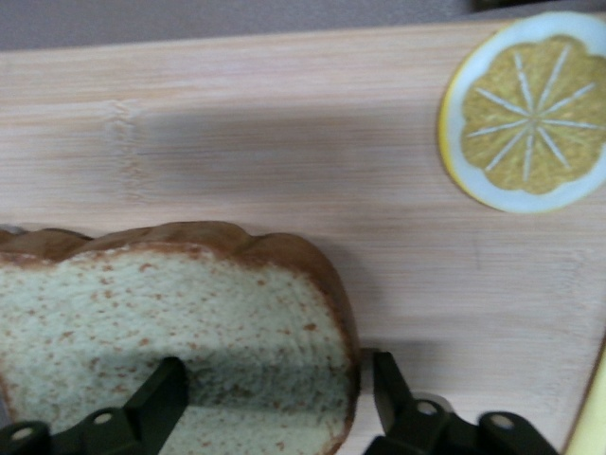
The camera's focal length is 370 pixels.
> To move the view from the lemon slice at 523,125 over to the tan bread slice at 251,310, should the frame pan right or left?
left
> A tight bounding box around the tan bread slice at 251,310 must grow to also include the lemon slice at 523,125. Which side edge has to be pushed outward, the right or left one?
right
